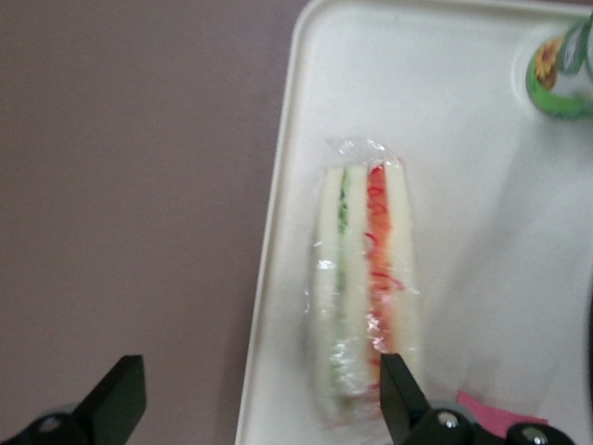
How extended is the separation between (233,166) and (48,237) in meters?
0.152

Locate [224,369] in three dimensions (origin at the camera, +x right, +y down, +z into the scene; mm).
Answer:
(-52, 106, 288)

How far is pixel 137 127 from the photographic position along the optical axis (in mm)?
270

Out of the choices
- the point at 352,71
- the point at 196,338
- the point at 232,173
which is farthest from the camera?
the point at 196,338

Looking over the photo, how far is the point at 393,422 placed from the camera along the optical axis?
0.398ft

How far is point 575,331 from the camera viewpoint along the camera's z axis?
251 millimetres

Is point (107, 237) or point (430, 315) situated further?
point (107, 237)

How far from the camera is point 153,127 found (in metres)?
0.269

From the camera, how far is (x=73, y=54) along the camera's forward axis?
269 mm

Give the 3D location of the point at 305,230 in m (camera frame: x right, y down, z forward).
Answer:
(0.006, 0.005, 0.263)

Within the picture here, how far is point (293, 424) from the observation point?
28.4 cm

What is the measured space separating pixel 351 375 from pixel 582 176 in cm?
18.0

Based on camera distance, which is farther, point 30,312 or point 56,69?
point 30,312

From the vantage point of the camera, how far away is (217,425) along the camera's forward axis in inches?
11.62

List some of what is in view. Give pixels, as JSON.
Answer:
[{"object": "red filling band", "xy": [380, 282]}]

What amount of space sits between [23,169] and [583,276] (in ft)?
1.254

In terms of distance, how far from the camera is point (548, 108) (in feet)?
0.743

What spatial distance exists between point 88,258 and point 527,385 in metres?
0.313
